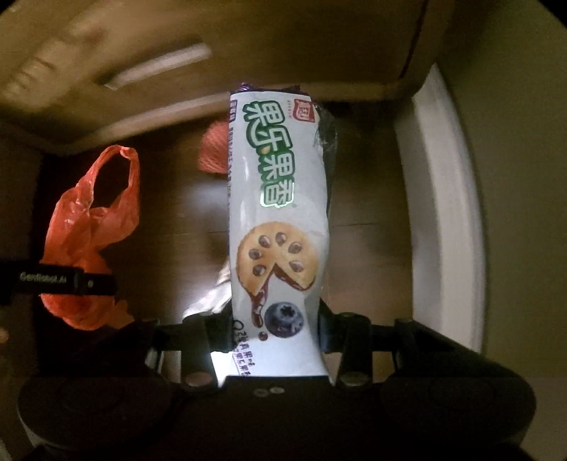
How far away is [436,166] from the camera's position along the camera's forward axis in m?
0.267

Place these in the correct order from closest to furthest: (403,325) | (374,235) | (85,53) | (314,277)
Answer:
(403,325) → (314,277) → (85,53) → (374,235)

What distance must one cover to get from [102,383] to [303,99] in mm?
129

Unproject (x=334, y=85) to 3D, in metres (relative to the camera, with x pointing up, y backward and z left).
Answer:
(0.160, -0.235, -0.063)

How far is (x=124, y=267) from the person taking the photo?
14.99 inches

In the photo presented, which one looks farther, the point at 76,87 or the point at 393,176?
the point at 393,176

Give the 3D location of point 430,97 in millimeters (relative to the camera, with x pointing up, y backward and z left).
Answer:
(175, -247, -192)

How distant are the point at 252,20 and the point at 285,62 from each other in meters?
0.060

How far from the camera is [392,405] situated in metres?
0.044

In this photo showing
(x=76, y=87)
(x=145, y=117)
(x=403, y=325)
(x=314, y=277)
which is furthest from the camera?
(x=145, y=117)

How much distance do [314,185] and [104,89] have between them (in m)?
0.241

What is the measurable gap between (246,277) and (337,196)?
0.259 metres

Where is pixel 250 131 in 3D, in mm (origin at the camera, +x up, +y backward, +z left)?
(46, -104, 10)

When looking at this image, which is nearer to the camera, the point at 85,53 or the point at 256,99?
the point at 256,99

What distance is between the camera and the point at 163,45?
0.522ft

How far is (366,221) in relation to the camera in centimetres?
32.2

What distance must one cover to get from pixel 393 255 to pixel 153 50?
0.347 meters

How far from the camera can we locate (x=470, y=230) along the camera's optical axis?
228 mm

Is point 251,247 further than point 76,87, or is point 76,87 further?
point 76,87

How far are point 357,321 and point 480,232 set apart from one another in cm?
23.3

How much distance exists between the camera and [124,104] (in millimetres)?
224

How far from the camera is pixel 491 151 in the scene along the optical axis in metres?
0.189

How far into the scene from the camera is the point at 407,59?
7.24 inches
